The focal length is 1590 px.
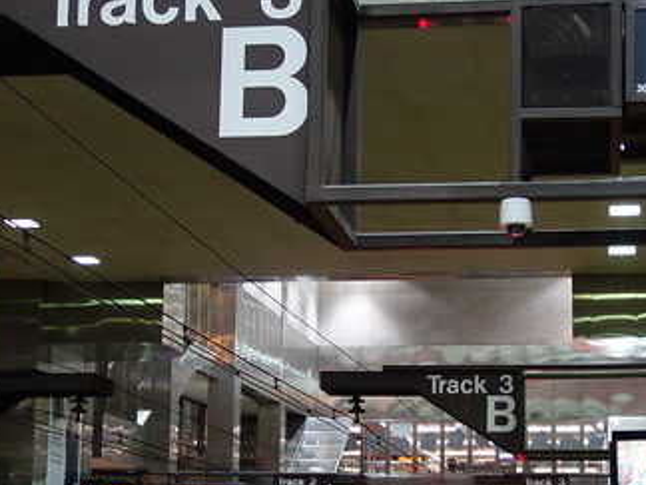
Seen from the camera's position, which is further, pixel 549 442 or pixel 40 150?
pixel 549 442

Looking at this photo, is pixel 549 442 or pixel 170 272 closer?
pixel 170 272

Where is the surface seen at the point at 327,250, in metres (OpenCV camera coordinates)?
(0.08, 0.12, 24.11)

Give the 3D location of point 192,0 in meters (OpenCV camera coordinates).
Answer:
(-0.54, -1.00, 6.66)

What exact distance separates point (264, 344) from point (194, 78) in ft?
115

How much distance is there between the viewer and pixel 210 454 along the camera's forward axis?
39416 mm

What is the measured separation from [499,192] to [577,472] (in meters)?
42.5

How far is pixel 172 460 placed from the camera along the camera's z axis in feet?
119

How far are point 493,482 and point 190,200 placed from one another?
20158 millimetres

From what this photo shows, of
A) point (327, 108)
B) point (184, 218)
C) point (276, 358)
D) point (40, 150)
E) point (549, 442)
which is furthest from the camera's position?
point (276, 358)

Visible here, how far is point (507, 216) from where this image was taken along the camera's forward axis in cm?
631

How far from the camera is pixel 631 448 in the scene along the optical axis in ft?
64.8

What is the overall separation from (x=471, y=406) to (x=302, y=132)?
13495 millimetres

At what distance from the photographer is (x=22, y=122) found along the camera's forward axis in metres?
17.6

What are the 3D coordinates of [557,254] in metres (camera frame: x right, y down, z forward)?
(3.72, 0.19, 25.18)

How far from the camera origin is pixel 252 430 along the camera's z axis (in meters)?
46.1

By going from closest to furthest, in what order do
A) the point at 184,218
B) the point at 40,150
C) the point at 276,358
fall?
the point at 40,150 → the point at 184,218 → the point at 276,358

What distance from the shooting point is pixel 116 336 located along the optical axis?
28.1m

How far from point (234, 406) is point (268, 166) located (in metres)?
34.4

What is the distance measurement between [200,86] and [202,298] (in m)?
27.6

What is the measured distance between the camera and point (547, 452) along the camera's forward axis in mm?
22228

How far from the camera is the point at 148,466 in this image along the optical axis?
115 feet
